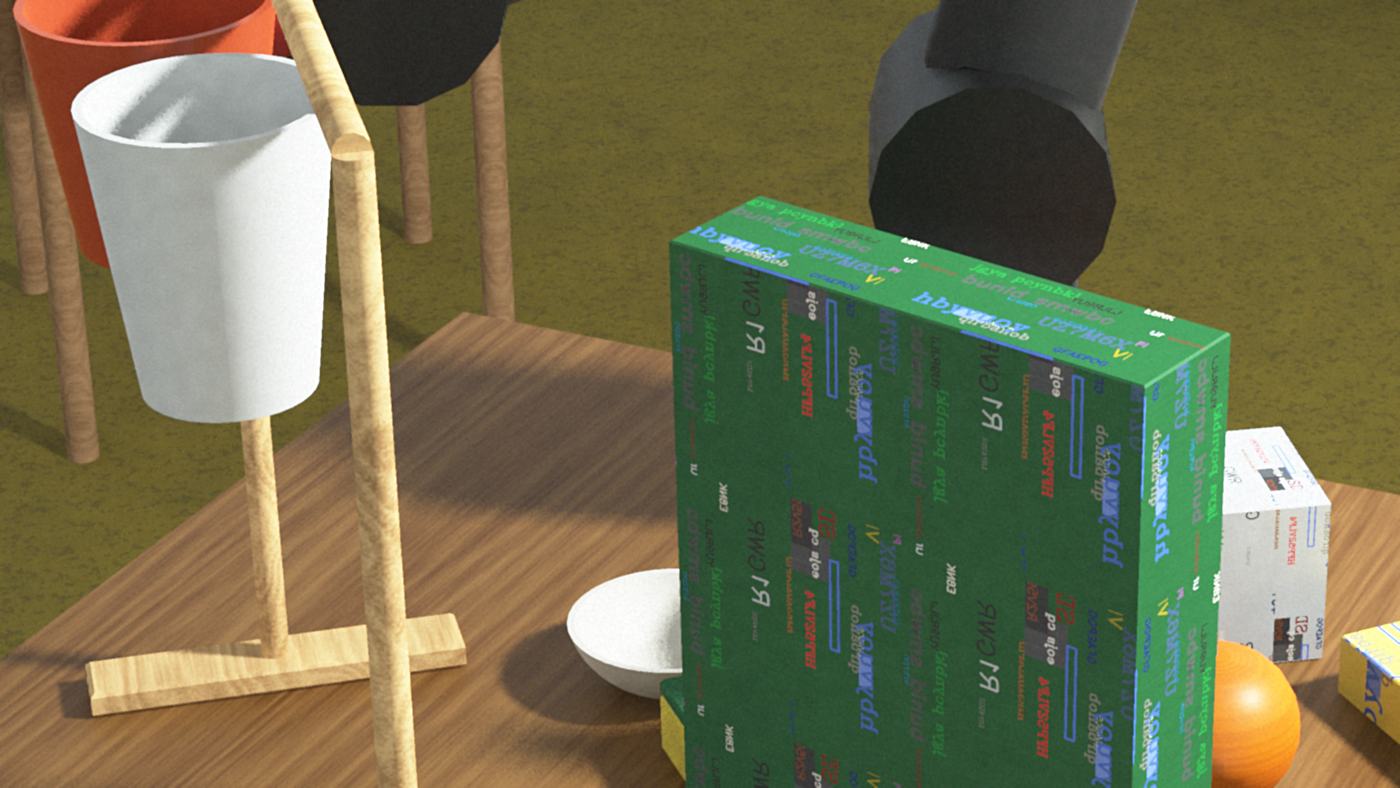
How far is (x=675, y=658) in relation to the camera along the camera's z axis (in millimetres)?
1554

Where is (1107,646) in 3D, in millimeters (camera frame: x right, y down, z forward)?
(137, 85, 1220)

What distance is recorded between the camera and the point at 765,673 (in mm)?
1334

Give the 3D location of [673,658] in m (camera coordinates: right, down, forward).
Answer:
(-0.011, 0.114, 1.554)

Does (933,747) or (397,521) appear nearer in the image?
(397,521)

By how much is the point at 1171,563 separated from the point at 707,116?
270.2 cm

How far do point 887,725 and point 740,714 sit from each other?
7.1cm

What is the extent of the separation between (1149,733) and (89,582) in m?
1.868

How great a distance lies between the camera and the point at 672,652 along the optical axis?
5.115ft

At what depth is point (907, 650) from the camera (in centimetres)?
128.3

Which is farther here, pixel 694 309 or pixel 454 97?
pixel 454 97

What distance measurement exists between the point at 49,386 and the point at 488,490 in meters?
1.691

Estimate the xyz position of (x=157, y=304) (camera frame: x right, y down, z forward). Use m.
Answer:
(-0.165, -0.027, 1.103)

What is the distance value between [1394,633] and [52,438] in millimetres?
1924

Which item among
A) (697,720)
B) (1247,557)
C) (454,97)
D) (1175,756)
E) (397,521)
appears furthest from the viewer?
(454,97)

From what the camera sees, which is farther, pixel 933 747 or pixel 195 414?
pixel 933 747

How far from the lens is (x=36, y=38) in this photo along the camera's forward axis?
3.829 feet

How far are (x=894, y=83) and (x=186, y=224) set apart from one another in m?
0.575

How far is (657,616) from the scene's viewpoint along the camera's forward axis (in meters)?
1.574

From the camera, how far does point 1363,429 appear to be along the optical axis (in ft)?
10.427

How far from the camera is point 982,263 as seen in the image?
1261 millimetres

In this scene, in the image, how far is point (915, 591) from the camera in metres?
1.270

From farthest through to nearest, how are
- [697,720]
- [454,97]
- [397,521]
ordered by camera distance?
[454,97]
[697,720]
[397,521]
